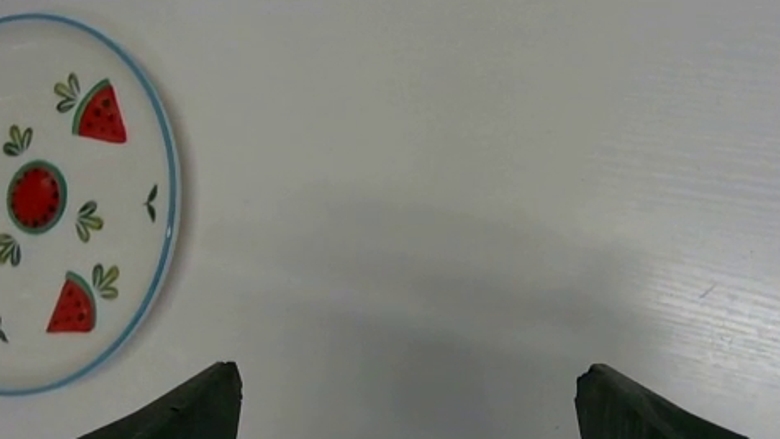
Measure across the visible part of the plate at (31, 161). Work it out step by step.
Actual size: about 20.2 cm
Opposite edges: (31, 15), (31, 392)
Apparent size = 392 - 15 = 377 px
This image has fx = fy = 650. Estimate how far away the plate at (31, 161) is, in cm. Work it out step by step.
Distance from the camera = focal length * actual size / apparent size = 650 * 20.2 / 377 = 34.8 cm
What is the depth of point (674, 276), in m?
0.265
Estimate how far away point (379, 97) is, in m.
0.302
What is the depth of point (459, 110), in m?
0.291
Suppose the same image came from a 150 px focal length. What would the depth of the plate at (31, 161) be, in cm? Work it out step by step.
Distance from the camera = focal length * actual size / apparent size = 150 * 20.2 / 377 = 8.0 cm
